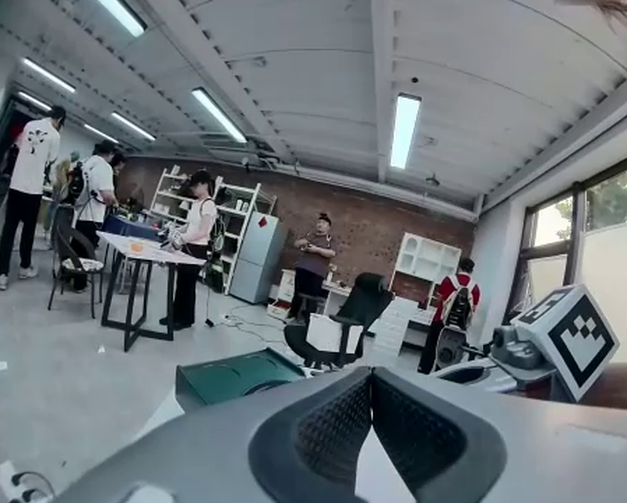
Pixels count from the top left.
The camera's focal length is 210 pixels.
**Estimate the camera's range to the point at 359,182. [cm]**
It's 345.6cm away.

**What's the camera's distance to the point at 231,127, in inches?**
Approximately 117.4in.

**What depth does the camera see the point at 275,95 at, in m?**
Close to 2.506m.

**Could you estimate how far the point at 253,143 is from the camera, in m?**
It's roughly 3.907m from the lens.

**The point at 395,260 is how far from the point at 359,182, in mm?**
Best guess: 1478mm.

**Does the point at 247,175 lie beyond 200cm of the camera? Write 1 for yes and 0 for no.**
1

